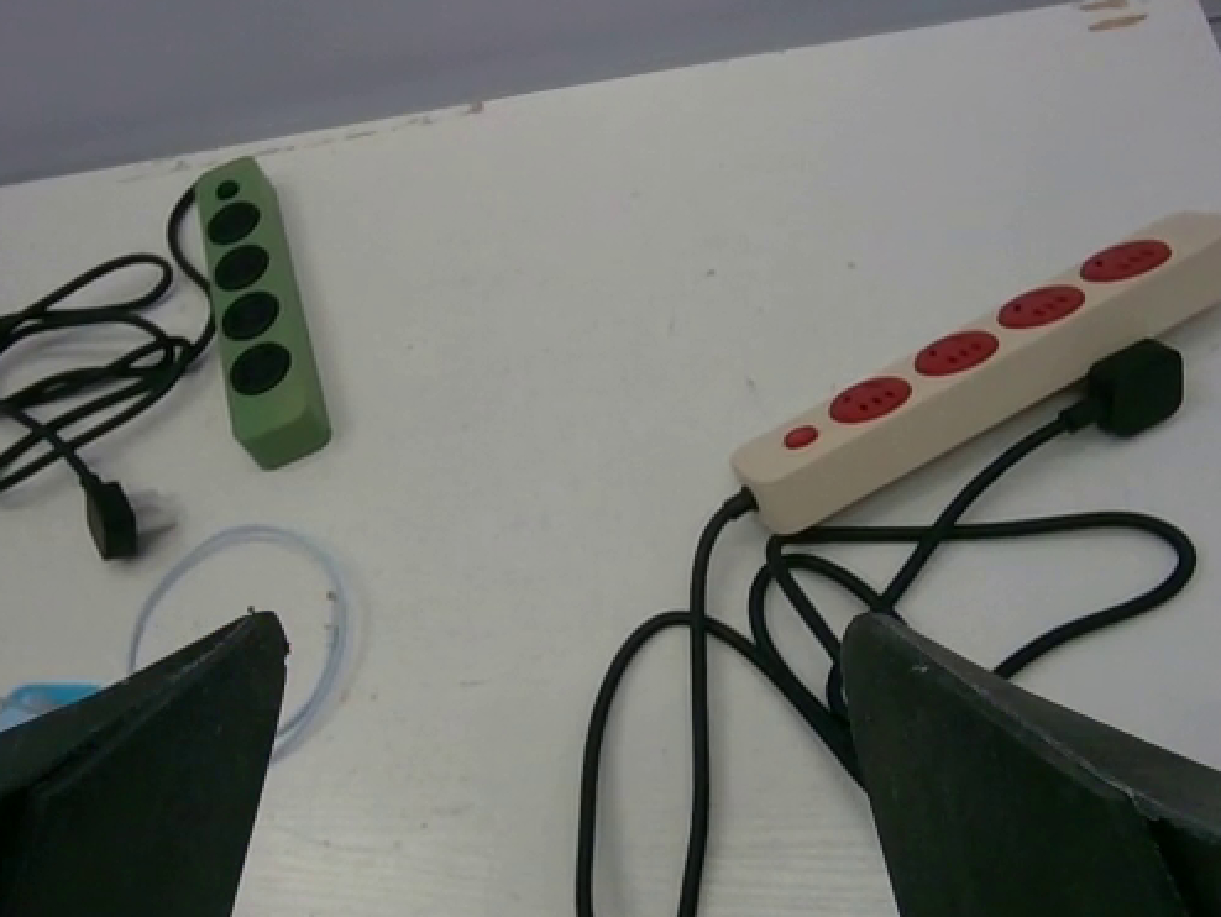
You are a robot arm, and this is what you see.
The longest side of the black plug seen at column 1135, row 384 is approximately five centimetres.
